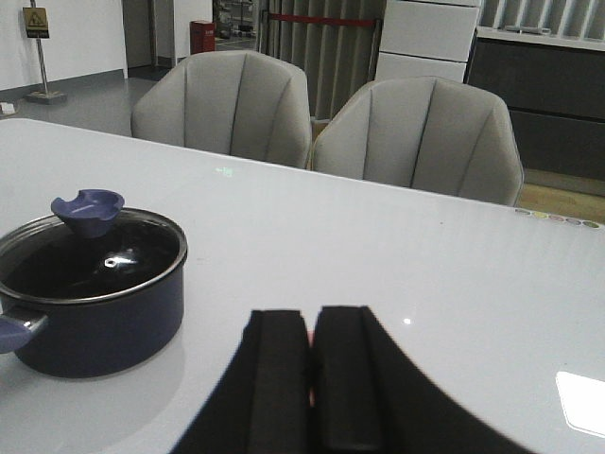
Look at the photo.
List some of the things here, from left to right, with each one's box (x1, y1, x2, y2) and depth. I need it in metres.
- dark blue cooking pot: [0, 189, 187, 377], 0.427 m
- beige upholstered chair: [131, 51, 312, 167], 1.213 m
- beige upholstered chair: [310, 77, 523, 205], 1.123 m

